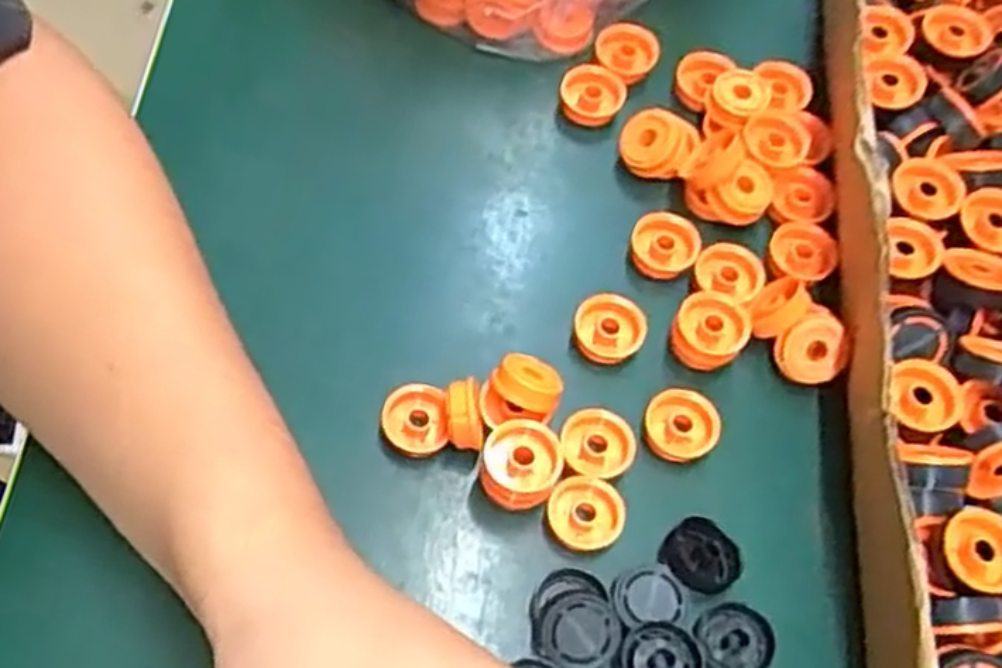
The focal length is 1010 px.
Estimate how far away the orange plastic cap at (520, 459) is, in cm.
34.5
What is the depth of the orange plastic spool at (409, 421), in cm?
36.0
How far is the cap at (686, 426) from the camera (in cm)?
36.1
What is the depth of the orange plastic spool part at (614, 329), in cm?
37.5
